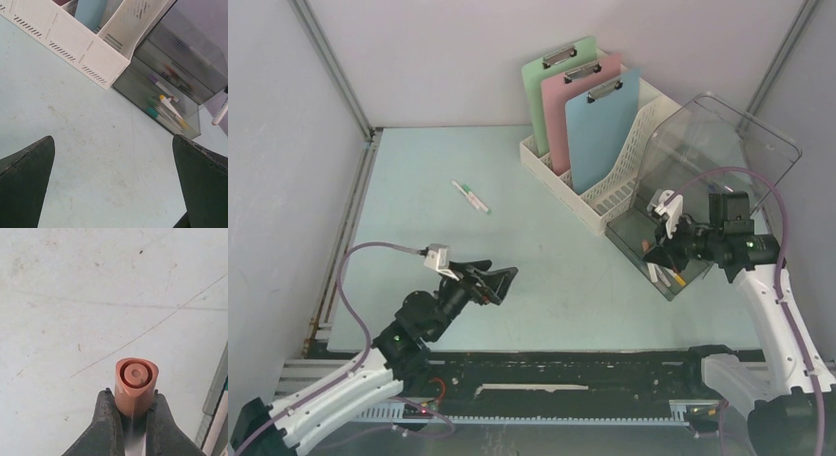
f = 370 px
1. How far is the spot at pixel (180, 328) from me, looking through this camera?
32.3 cm
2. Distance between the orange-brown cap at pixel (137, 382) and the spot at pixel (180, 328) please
22.7 cm
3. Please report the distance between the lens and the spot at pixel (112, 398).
13.1 cm
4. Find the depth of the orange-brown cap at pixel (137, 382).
10.3 cm
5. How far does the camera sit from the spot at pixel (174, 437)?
9.5 cm
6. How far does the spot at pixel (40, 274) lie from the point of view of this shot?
34.5 cm
